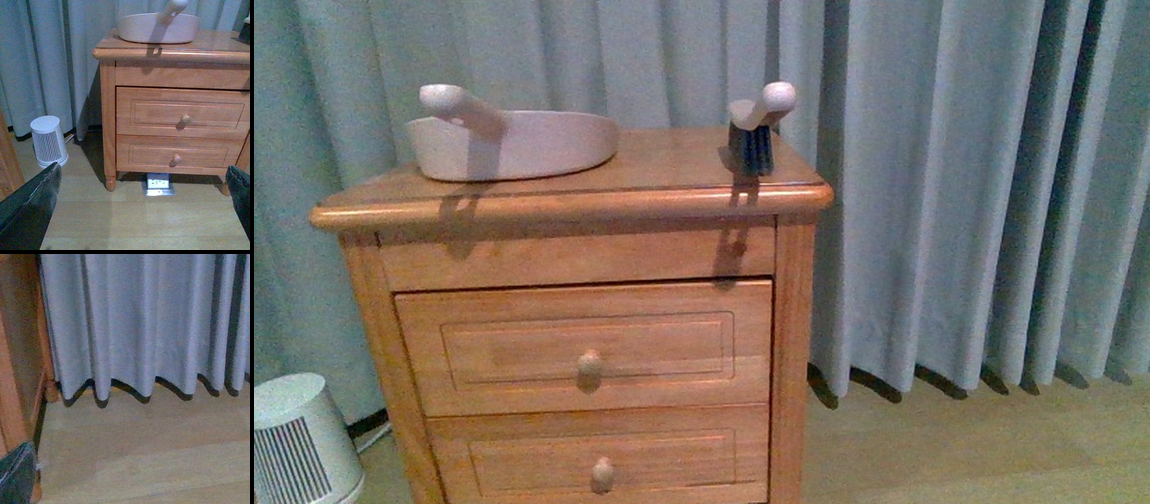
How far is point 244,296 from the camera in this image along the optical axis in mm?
879

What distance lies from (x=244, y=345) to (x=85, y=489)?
537 millimetres

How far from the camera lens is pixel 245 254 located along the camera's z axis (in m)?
0.836

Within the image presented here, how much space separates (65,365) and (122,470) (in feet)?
1.022

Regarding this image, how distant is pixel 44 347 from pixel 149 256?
0.340m

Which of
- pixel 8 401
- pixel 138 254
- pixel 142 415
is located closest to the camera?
pixel 8 401

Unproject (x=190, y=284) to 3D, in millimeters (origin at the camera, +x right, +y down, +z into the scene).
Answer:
(159, -227, 874)

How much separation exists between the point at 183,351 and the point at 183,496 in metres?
0.377

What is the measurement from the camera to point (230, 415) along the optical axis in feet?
3.391

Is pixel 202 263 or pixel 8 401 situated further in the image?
pixel 202 263

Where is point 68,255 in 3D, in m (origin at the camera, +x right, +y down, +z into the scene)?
(-0.128, -0.285, 0.851)

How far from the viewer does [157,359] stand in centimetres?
99.8

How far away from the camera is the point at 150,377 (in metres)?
0.977

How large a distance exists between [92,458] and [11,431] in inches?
12.24

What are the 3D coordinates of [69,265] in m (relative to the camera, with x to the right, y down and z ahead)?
(-0.128, -0.265, 0.864)

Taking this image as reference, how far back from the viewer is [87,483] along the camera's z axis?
849mm

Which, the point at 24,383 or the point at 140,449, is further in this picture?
the point at 140,449

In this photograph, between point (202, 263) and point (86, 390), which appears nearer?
point (202, 263)

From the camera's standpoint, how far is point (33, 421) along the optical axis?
721mm

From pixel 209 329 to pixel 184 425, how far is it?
27.1 centimetres

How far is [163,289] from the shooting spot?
0.891 meters

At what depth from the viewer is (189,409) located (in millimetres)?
1065

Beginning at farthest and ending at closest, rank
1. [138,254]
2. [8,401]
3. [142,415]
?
1. [142,415]
2. [138,254]
3. [8,401]
